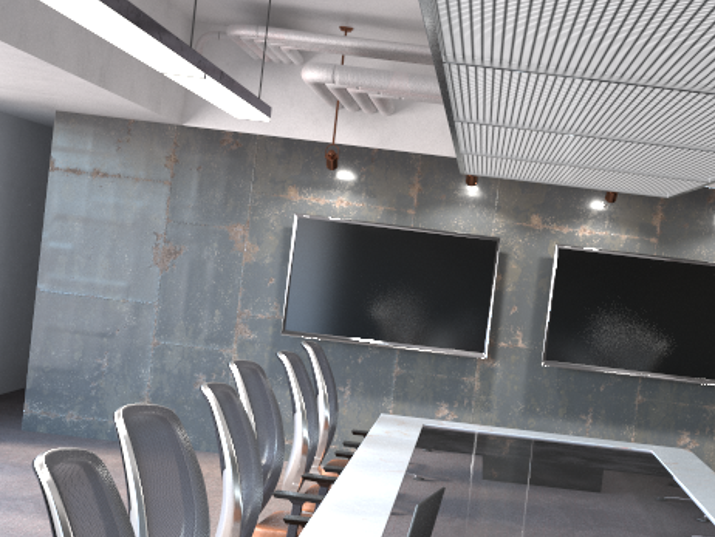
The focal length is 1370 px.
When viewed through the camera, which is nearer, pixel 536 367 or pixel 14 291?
pixel 536 367

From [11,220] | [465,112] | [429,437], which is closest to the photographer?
[465,112]

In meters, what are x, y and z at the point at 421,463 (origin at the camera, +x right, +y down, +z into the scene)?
(0.31, 0.94, 6.56)

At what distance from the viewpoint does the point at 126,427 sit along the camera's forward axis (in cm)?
416

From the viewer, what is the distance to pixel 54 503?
3.14 meters

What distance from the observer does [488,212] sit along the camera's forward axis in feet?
35.4

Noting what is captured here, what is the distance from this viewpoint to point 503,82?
173 inches

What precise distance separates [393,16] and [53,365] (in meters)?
3.98

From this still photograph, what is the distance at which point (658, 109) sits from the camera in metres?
4.54

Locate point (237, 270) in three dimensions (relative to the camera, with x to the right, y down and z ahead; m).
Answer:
(-0.94, 0.02, 10.97)

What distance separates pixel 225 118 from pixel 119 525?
304 inches

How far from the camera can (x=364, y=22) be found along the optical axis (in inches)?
391

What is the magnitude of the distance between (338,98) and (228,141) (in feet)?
4.29

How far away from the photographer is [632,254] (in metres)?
10.6

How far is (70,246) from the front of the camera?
11085 mm

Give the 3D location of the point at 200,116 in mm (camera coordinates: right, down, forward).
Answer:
(-1221, -1187, 10986)

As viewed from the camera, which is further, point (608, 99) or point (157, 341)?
point (157, 341)

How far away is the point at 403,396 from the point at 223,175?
7.36 feet

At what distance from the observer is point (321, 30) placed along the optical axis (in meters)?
10.5

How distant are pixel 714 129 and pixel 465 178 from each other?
5.92m

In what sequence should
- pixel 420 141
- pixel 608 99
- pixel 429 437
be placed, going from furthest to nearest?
pixel 420 141, pixel 429 437, pixel 608 99

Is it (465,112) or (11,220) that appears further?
(11,220)

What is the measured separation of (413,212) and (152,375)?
244cm
